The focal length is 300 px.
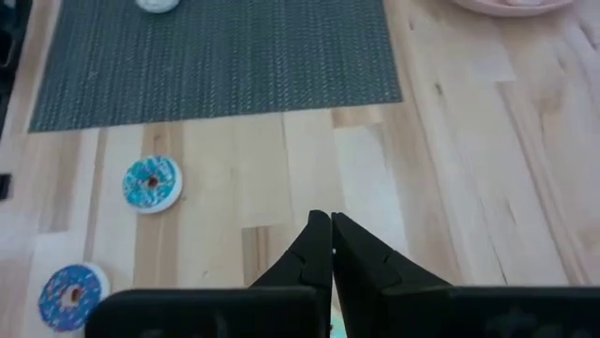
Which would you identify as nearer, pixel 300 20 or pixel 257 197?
pixel 257 197

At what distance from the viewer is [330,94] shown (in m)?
0.28

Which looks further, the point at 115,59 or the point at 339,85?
the point at 115,59

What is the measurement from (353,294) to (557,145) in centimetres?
28.0

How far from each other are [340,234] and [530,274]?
0.22 m

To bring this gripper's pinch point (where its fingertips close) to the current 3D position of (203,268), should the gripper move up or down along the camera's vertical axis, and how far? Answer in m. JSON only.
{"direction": "down", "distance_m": 0.058}

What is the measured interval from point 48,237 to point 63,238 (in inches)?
0.54

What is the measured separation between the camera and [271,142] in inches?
10.73

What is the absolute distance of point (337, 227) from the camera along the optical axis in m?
0.09

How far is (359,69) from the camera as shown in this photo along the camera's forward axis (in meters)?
0.29

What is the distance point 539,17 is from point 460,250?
9.86 inches

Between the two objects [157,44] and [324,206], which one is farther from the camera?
[157,44]

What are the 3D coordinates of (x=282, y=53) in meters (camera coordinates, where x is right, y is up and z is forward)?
(-0.018, 0.118, 0.303)

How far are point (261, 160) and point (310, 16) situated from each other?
165mm

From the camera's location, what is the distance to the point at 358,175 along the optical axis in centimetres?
25.8

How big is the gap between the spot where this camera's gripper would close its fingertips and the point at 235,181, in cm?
16.8

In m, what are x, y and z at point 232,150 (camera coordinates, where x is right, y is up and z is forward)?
(-0.061, 0.019, 0.272)

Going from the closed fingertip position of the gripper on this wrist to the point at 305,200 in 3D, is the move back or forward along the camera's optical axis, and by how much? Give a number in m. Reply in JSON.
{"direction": "forward", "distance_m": 0.145}

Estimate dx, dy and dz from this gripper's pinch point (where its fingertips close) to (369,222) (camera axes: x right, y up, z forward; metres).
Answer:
(0.045, -0.022, 0.136)

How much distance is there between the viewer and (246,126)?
10.99 inches

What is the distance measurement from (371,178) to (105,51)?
0.992ft

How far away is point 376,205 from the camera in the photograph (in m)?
0.25

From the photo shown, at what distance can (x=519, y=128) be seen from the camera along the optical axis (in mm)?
264

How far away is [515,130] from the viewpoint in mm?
263

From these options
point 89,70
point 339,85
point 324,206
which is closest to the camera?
point 324,206

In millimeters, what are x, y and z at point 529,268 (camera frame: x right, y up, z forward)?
(173, -72, 228)

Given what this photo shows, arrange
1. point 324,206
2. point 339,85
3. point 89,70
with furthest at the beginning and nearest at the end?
point 89,70, point 339,85, point 324,206
